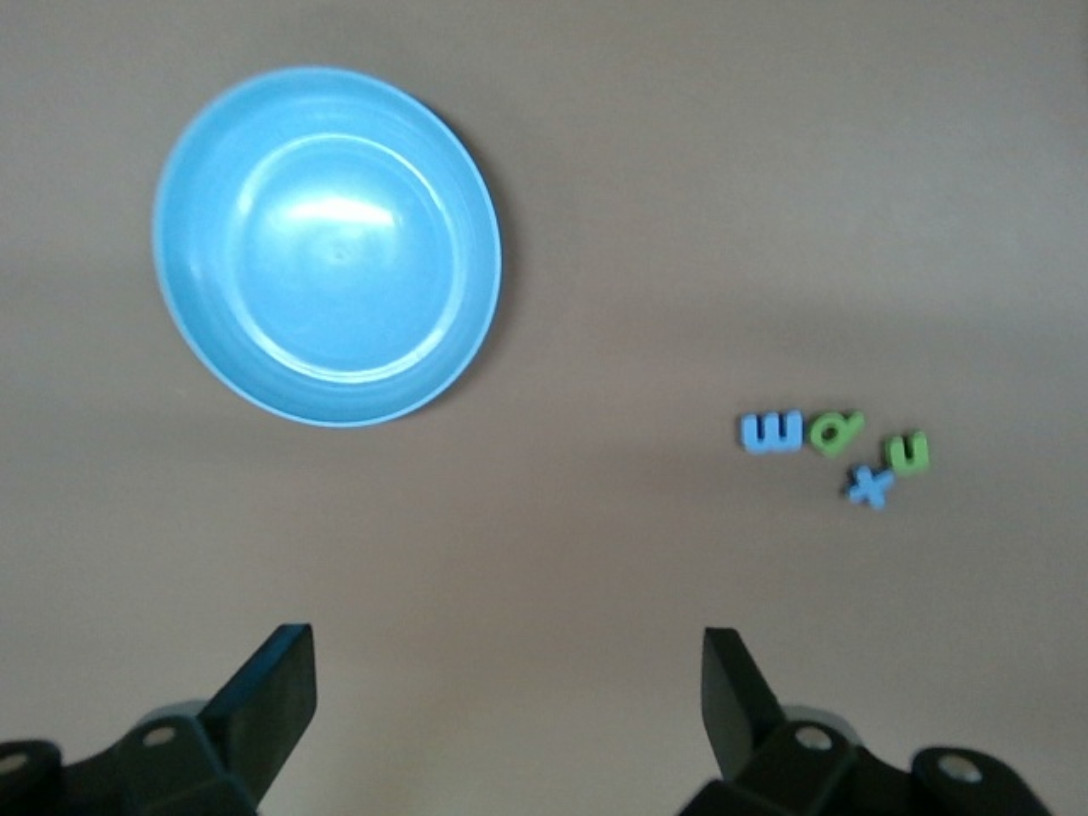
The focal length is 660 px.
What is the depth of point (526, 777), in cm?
49.2
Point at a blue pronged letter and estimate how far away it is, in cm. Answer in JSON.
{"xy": [772, 434], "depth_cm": 41.6}
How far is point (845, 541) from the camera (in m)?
0.440
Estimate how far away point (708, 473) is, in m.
0.429
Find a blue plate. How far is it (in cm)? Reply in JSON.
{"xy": [327, 230], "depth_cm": 39.0}
